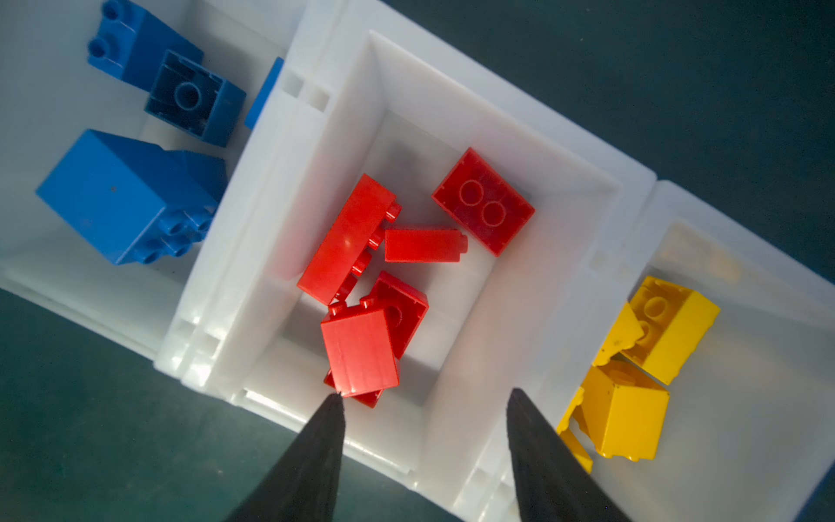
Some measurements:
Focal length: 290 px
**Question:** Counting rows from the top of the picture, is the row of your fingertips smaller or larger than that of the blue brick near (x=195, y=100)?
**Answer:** larger

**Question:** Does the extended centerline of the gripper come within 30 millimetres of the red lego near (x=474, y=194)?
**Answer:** no

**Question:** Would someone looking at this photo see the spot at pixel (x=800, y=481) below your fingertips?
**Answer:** yes

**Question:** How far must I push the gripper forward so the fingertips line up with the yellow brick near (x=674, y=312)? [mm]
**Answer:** 64 millimetres

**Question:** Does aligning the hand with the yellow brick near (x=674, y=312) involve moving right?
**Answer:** yes

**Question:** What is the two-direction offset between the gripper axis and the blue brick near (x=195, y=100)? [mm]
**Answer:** left by 116 millimetres / up by 81 millimetres

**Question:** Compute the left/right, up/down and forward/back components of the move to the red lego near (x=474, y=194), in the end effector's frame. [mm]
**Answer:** right by 32 millimetres / up by 39 millimetres / forward by 91 millimetres

